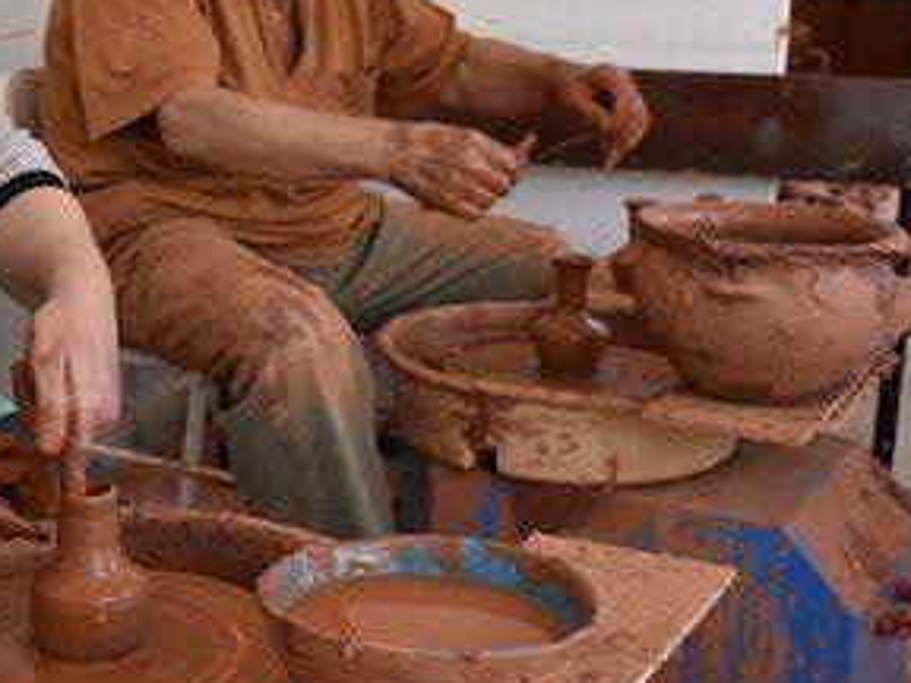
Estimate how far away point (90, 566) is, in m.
1.247
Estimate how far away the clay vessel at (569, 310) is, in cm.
201.0
